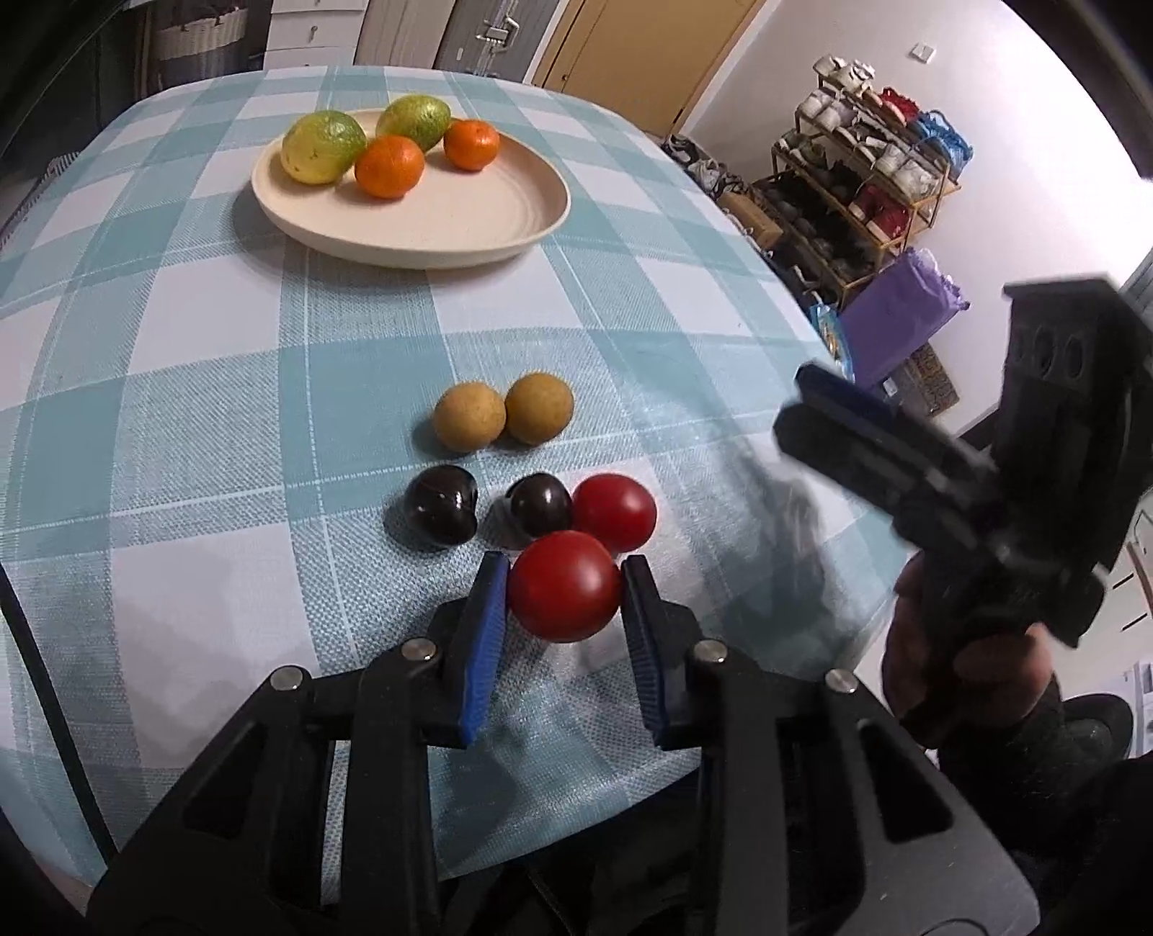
Query: Before I pick it up, is the red tomato near <566, 579> wider than 2 inches?
Result: no
Query: Give me the depth of the purple bag. Use inches.
Result: Close to 41.1 inches.
Query: Compute the depth of the cream plate in camera coordinates. Use inches.
Result: Approximately 9.2 inches.
Query: From the camera's point of view, which is nearer: the yellow-green fruit near <538, 404> or the red tomato near <566, 579>?
Result: I'd say the red tomato.
Query: Judging by the image, how wide do you think the yellow-green fruit near <538, 404> is? Use inches.
Result: 1.1 inches wide.
